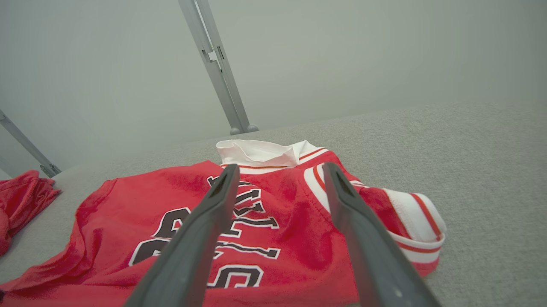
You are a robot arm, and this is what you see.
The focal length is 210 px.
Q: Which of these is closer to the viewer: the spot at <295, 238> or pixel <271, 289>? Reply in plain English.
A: Going with pixel <271, 289>.
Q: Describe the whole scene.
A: A red garment with white trim and black-and-white lettering lies spread on a grey speckled surface, with more red fabric at the left edge. Two dark, blurry gripper fingers reach in from the bottom. Behind the surface is a plain pale backdrop with a metal post standing in front of it.
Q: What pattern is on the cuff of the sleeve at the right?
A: Red and white stripes
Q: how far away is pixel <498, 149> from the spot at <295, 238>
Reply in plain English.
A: Looks like 25.9 cm.
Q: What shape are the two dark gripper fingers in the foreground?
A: They are long, narrow bars that slant outward toward the bottom of the photo.
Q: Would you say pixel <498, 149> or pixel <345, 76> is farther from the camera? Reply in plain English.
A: Looks like pixel <345, 76>.
